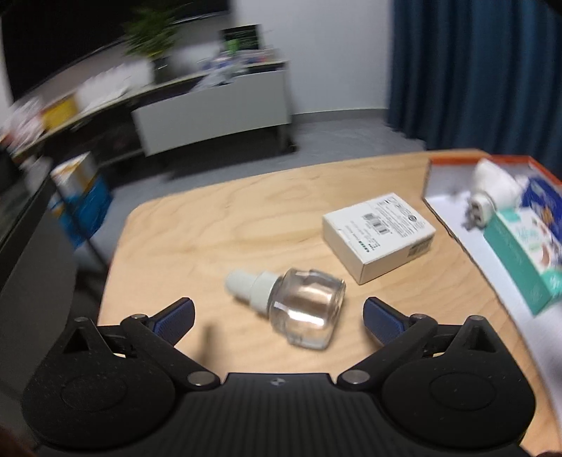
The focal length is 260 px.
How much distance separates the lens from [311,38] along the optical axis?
1138 mm

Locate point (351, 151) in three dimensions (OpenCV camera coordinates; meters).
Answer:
(0.350, -0.437, 1.208)

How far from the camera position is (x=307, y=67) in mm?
1266

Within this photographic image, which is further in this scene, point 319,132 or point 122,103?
point 319,132

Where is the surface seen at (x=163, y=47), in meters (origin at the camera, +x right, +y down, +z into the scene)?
(-0.512, -0.842, 0.837)

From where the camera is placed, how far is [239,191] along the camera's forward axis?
0.977 feet

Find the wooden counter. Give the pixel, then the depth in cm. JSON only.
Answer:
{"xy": [211, 225], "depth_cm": 25.6}

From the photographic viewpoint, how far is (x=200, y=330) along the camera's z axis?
172 millimetres

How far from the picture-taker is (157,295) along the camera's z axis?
19.7cm

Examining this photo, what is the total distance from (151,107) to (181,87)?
17.5cm

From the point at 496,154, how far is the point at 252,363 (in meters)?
1.25

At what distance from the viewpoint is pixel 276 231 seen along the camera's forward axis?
242 millimetres

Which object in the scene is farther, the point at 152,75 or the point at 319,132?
the point at 319,132

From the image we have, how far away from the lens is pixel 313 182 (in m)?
0.30

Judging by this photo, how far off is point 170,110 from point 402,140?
1.22 m

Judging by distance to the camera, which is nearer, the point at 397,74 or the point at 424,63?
the point at 424,63

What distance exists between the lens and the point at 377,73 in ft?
4.39

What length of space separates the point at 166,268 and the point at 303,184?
17.4 centimetres
